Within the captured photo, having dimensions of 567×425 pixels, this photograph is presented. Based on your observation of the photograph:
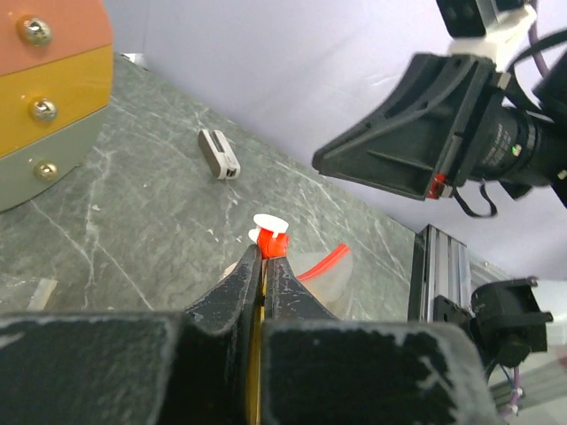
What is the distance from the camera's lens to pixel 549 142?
0.261 meters

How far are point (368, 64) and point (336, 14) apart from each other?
0.316 feet

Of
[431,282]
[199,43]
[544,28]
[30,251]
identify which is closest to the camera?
[30,251]

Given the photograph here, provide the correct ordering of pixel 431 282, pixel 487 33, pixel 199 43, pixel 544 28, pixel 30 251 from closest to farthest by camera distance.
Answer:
pixel 487 33 < pixel 30 251 < pixel 544 28 < pixel 431 282 < pixel 199 43

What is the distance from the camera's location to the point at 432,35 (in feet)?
1.755

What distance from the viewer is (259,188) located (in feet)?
1.929

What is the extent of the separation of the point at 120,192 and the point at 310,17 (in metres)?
0.420

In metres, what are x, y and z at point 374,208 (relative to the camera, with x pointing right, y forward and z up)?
(0.183, 0.692, 0.013)

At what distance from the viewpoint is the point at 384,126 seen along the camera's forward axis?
240mm

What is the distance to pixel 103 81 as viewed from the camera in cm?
39.4

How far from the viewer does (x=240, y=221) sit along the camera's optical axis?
0.520 m

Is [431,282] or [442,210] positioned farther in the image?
[442,210]

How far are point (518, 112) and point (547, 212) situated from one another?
1.599 feet

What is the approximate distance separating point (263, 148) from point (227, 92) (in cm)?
15.3

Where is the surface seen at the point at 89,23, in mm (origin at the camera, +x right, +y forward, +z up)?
(-188, 334, 187)

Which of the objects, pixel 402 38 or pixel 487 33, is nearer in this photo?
pixel 487 33

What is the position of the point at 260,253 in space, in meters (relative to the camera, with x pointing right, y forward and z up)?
(-0.008, 0.132, -0.015)

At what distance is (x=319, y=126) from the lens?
685 millimetres

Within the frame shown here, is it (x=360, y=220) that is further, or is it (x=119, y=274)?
(x=360, y=220)

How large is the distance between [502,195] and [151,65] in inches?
29.81

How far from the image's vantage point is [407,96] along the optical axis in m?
0.257

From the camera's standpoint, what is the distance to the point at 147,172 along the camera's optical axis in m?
0.510

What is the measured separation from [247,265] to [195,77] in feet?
2.296
